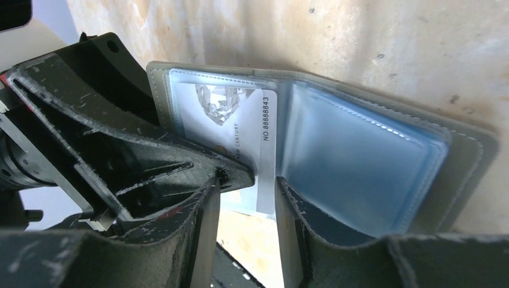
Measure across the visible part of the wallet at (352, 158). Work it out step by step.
Physical span ≈ 14.7 cm
Opposite edges: (158, 116), (477, 185)
Apparent span = √((477 − 158)² + (185 − 116)²) = 326 px
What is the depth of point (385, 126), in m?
0.092
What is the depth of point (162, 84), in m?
0.139
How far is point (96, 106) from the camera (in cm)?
12.7
